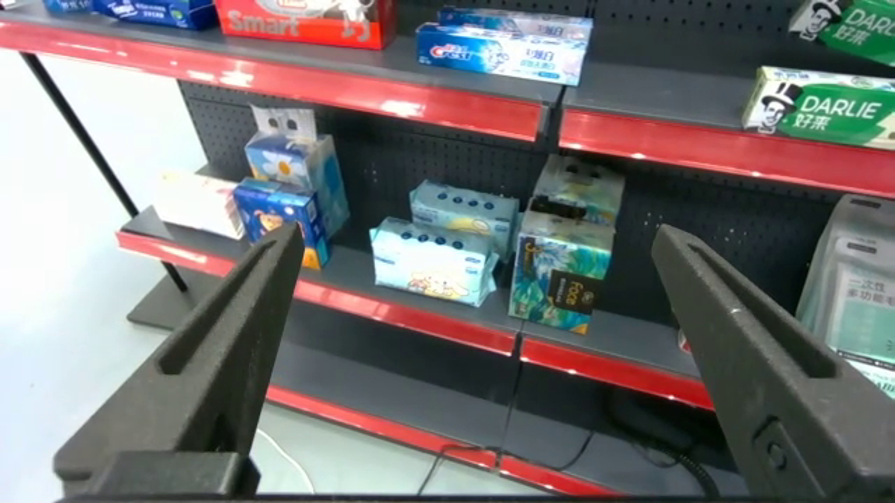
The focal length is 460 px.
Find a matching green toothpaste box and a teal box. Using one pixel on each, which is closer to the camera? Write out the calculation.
Matching green toothpaste box: at (813, 105), depth ~ 41.7 cm
Teal box: at (434, 260), depth ~ 76.3 cm
Depths: 41.7 < 76.3
Closer to the camera: matching green toothpaste box
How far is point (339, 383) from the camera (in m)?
1.094
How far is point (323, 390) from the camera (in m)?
1.081
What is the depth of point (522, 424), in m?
1.026
